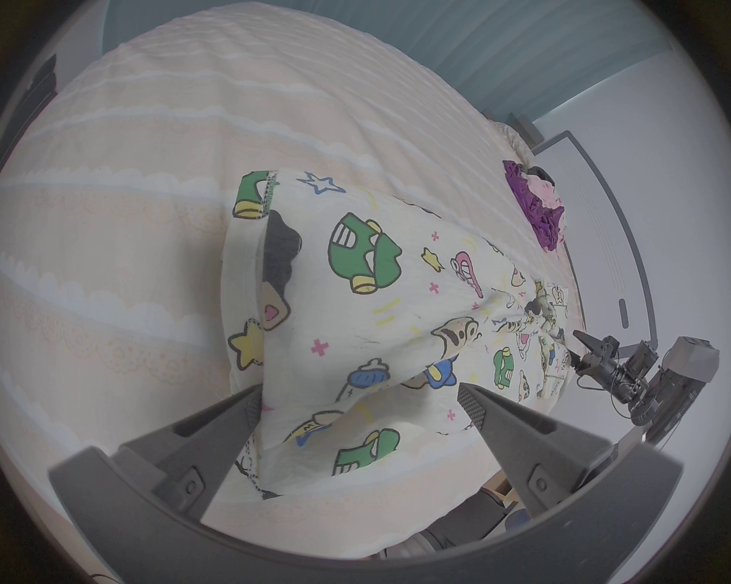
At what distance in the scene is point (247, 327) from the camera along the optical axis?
7.9cm

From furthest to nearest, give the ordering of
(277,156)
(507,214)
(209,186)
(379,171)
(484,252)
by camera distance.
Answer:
(507,214)
(484,252)
(379,171)
(277,156)
(209,186)

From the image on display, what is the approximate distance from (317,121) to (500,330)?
0.26 metres

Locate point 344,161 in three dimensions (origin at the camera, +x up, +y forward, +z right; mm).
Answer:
(110, 146, -17)

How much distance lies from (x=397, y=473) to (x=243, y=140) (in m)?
0.25

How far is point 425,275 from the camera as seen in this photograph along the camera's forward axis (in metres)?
0.13

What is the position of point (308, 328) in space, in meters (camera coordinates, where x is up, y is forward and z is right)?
(-0.016, 0.085, -0.025)

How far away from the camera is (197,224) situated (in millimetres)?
84

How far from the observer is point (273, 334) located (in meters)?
0.08

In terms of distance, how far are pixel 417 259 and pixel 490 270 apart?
121 mm

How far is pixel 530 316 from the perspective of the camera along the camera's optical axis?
186 mm

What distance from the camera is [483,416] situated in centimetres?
6.6

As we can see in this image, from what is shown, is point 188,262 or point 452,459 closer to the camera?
point 188,262

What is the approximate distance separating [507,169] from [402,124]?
51.8 centimetres

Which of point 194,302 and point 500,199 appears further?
point 500,199

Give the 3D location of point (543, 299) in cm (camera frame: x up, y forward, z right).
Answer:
(-1.2, 26.6, 30.4)

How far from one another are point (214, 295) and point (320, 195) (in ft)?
0.25

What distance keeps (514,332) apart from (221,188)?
28.3cm

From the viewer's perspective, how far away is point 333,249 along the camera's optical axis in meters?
0.10

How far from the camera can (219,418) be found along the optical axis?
0.161 feet

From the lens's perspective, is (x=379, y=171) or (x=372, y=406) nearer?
(x=372, y=406)

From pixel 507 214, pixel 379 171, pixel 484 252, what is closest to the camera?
pixel 379 171

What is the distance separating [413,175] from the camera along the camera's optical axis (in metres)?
0.19
